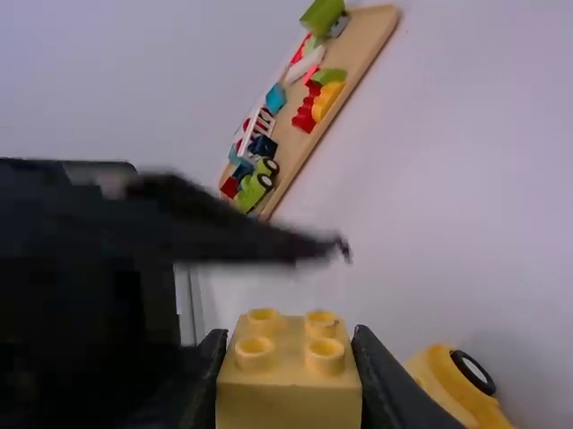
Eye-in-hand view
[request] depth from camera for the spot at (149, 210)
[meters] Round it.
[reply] about 0.09 m
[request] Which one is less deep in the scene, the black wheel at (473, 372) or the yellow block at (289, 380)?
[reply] the yellow block
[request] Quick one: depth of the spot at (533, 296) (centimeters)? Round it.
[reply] about 19 cm
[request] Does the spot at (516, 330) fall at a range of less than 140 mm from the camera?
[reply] no
